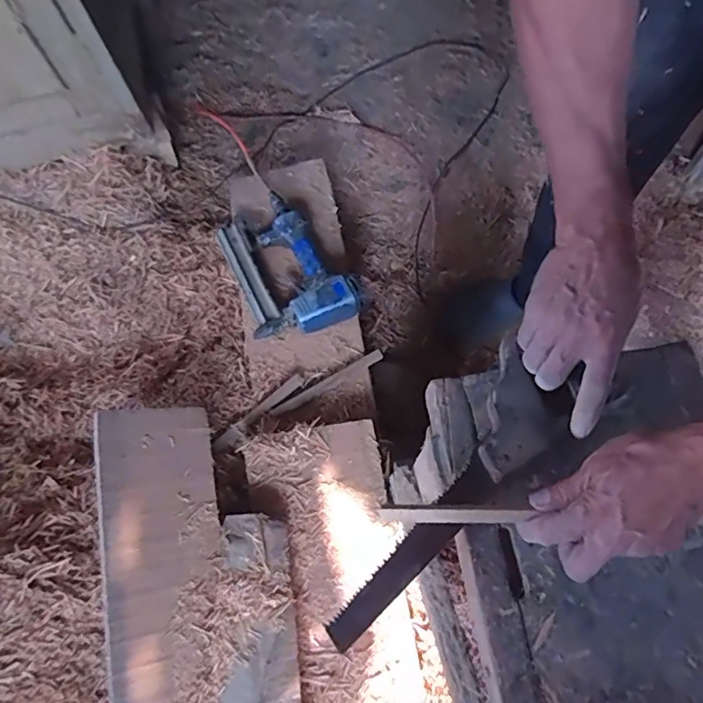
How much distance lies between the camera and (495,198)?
3.657 ft

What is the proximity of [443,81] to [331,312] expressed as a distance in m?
0.741

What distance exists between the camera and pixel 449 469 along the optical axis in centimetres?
47.0

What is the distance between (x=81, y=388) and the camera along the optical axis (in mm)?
802

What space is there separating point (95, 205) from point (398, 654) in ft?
2.856

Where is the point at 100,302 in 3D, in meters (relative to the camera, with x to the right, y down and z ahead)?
(-0.409, -0.078, 0.886)

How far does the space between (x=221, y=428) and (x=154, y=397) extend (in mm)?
116

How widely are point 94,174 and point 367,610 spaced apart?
35.40 inches

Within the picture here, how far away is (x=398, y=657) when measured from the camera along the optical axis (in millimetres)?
618

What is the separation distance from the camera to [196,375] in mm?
800

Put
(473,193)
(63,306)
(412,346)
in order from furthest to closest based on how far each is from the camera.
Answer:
1. (473,193)
2. (412,346)
3. (63,306)

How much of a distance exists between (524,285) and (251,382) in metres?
0.535

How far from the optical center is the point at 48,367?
0.862m

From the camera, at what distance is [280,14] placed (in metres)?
1.404

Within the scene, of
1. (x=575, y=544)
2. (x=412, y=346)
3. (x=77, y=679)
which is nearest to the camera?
(x=575, y=544)

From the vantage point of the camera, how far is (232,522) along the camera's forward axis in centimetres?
63.6

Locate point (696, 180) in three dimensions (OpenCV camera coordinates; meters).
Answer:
(0.726, -0.357, 1.107)

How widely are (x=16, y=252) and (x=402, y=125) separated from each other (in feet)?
2.565

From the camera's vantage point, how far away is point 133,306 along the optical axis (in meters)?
0.887

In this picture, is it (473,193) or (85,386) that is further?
(473,193)

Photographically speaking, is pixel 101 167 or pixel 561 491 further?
pixel 101 167

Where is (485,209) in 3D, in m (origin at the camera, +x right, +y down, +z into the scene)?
(0.280, -0.291, 1.108)

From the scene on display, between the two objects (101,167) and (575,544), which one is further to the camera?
(101,167)
